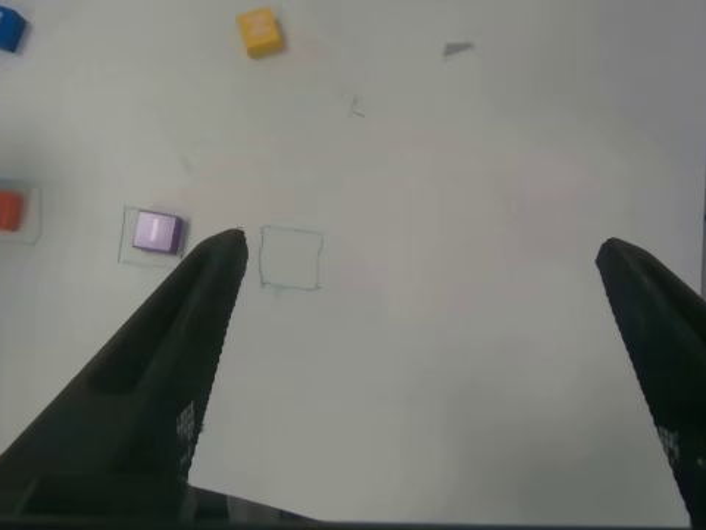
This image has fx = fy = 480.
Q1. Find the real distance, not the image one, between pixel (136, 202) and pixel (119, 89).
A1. I'd say 9.5 cm.

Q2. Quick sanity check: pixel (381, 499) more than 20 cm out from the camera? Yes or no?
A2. Yes

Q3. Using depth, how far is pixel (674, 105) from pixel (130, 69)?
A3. I'd say 47.6 cm.

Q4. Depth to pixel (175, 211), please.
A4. 39.6 cm or so.

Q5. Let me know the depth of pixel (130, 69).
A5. Around 40.5 cm.

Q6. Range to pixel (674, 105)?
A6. 41.4 cm.

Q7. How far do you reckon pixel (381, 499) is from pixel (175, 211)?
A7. About 28.4 cm apart.

